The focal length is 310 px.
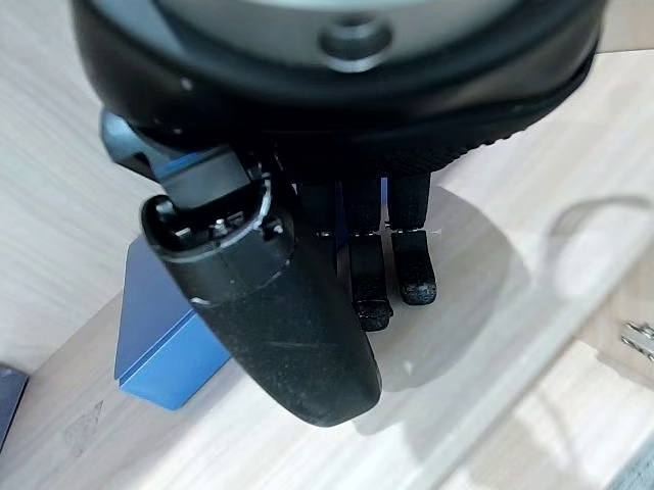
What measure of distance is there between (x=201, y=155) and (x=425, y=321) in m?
0.105

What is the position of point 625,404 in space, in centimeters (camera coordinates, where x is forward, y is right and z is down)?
(8.2, 8.1, 4.0)

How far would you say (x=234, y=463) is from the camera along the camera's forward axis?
0.135m

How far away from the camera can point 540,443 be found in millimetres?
86

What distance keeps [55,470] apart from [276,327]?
11.16 inches

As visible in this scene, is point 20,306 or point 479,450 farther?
point 20,306

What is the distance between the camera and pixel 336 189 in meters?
0.138

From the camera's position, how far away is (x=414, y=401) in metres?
0.108

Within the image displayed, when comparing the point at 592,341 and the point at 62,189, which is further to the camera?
the point at 62,189

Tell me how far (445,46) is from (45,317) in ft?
1.586

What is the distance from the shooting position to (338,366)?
0.243 feet

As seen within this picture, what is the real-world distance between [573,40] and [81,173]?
0.399m

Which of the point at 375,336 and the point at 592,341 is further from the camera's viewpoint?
the point at 375,336

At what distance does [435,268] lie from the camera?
14.0cm

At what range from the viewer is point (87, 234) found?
0.346 m

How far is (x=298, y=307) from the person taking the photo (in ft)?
0.206

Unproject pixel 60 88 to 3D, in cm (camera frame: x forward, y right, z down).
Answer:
(28.3, -24.2, -15.3)
